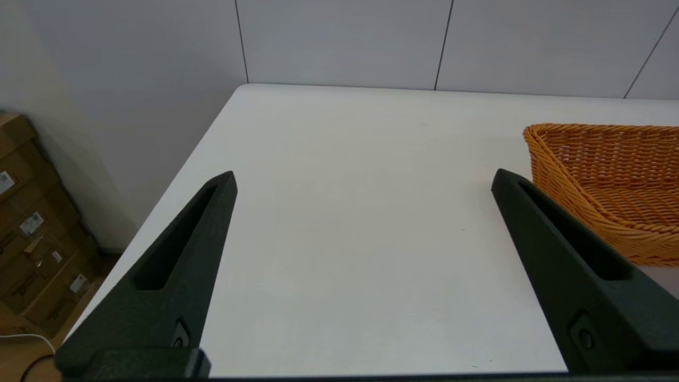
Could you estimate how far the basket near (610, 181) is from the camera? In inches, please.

approximately 18.3 inches

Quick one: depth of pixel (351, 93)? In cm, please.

approximately 68.2 centimeters

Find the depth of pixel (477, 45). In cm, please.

approximately 65.1 centimeters

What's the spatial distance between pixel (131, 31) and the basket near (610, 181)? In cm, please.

approximately 84.6 centimeters

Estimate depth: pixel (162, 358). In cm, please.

approximately 5.7 centimeters

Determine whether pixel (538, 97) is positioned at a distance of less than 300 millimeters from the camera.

nope

